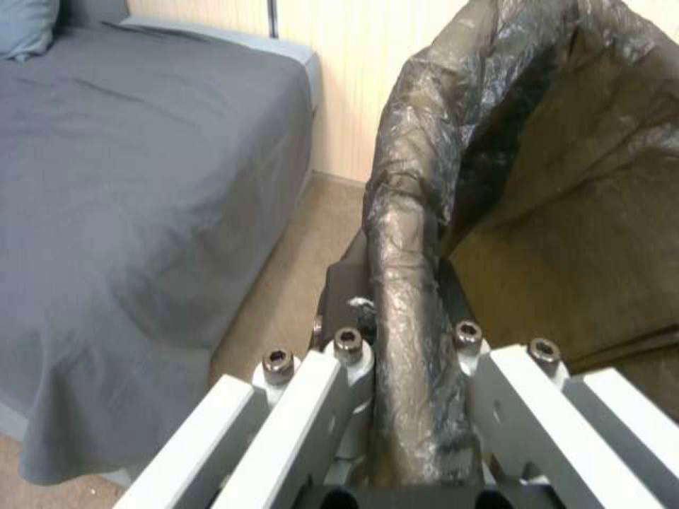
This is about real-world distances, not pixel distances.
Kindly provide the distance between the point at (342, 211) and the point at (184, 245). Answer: approximately 23.0 inches
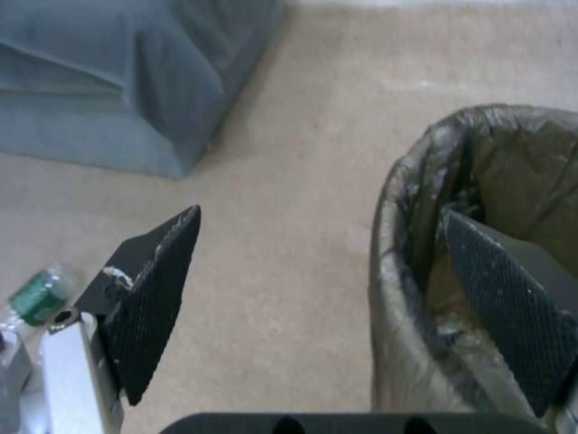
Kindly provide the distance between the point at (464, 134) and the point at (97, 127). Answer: approximately 28.5 inches
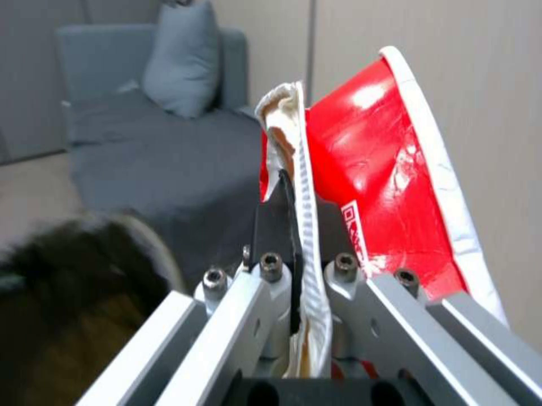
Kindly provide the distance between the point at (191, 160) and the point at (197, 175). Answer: approximately 3.5 inches
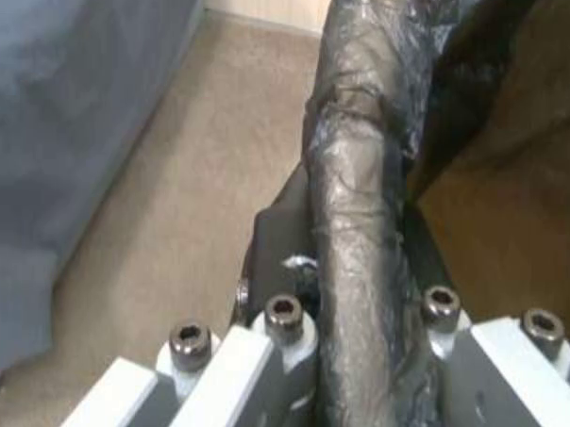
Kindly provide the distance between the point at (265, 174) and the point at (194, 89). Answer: approximately 8.9 inches
